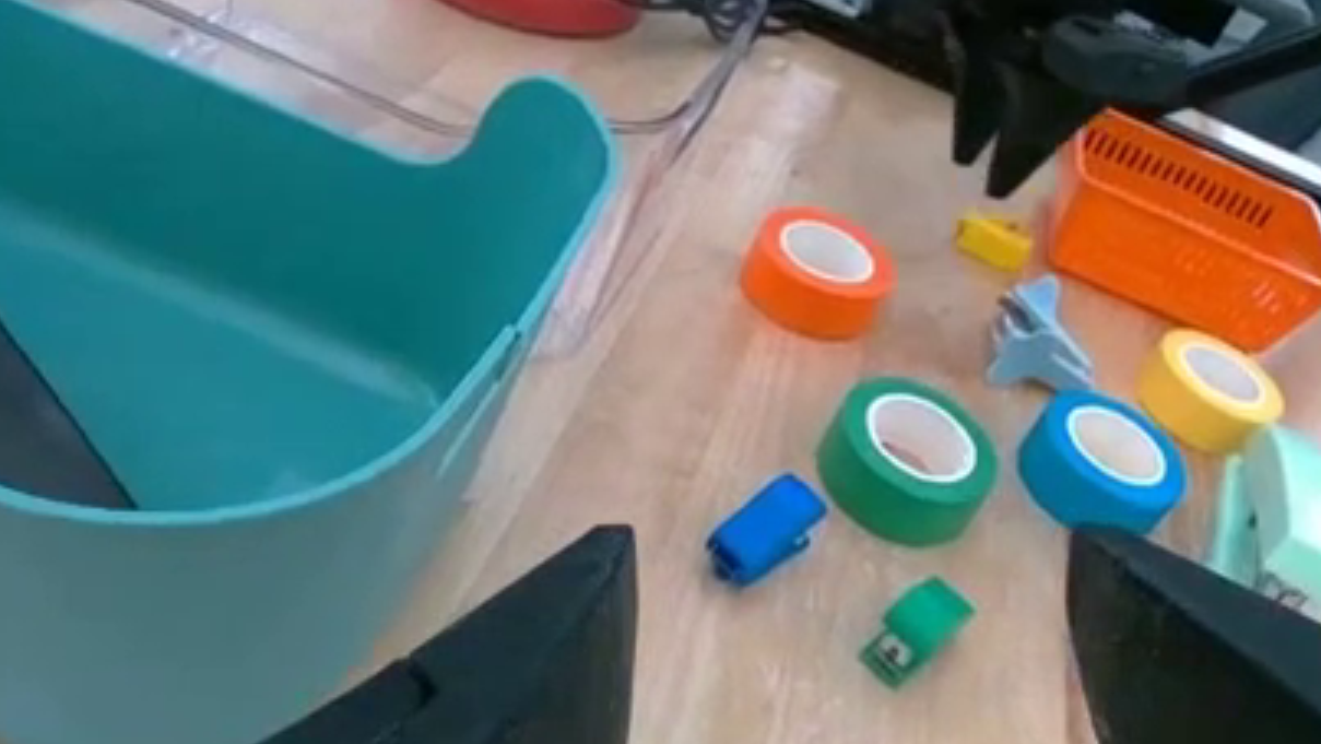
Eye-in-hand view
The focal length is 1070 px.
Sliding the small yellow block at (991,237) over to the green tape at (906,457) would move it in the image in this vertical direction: down.
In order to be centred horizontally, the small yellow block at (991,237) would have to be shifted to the left.
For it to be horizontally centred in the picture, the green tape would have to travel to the left.
